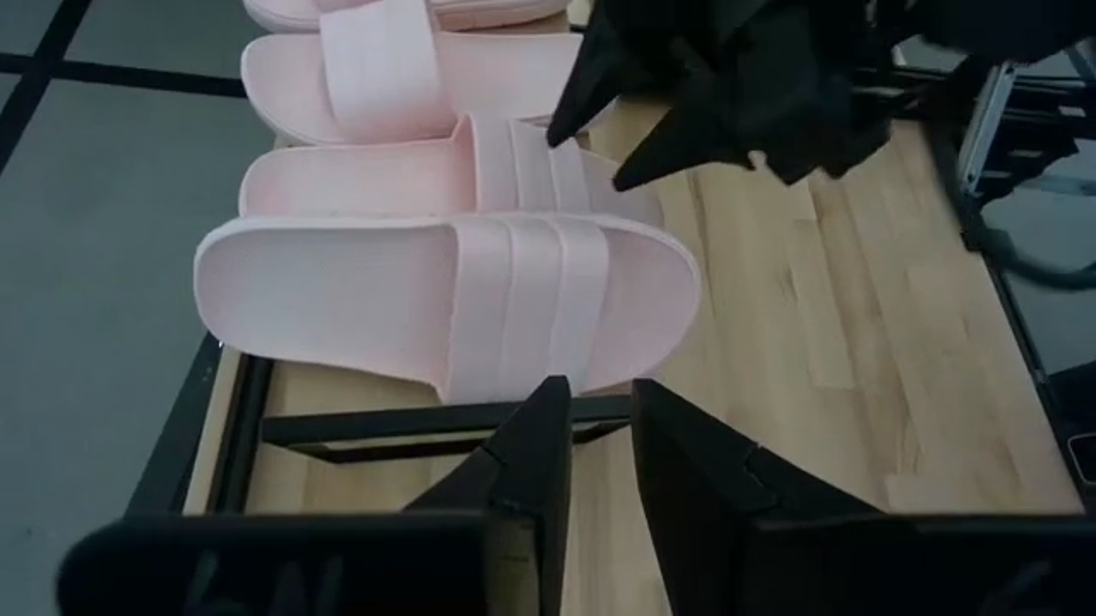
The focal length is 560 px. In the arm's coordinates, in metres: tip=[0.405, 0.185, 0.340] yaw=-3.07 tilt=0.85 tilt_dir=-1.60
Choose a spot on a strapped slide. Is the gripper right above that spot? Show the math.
Strapped slide: at (482, 302)
Where the gripper would land: (518, 557)
Error right in the picture ≈ -0.031 m
Error up in the picture ≈ 0.102 m
Picture right, in the arm's axes = (cos(yaw), sin(yaw)) = (cos(-3.07), sin(-3.07)) = (-0.997, -0.072)
Picture up, in the arm's axes = (-sin(yaw), cos(yaw)) = (0.072, -0.997)
Move = error right × picture right + error up × picture up = -0.031 × (-0.997, -0.072) + 0.102 × (0.072, -0.997) = (0.038, -0.099) m
Target = tip + move = (0.405, 0.185) + (0.038, -0.099) = (0.443, 0.086) m
Distance to move = √(0.038² + (-0.099)²) = 0.106 m
Lined up (within 0.02 m)? 0.106 ≥ 0.02, so no
